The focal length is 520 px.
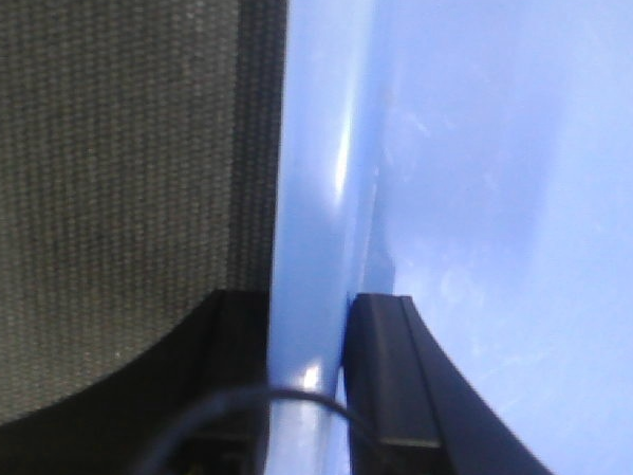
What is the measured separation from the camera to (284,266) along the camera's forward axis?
9.3cm

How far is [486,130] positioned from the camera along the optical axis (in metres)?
0.135

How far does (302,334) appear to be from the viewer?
0.308ft

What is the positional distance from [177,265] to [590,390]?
12.7 cm

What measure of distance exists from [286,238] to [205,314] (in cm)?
2.1

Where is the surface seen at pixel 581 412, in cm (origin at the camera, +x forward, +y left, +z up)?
(16.3, -8.0, -5.2)

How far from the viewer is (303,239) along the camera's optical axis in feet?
0.302

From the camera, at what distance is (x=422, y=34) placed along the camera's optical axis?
124 mm

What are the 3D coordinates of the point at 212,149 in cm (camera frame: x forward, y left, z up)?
(12.2, 2.5, 2.1)

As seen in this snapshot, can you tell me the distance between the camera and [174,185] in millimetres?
124

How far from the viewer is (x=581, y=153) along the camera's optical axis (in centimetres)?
13.8

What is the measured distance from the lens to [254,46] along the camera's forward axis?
0.116 meters

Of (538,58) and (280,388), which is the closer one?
(280,388)

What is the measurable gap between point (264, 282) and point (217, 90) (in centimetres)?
4.9

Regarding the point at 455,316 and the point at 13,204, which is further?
the point at 455,316

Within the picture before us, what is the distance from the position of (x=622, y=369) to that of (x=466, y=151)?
8.4 centimetres

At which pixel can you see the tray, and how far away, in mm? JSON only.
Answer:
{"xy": [314, 198], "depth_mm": 90}

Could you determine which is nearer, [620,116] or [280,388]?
[280,388]
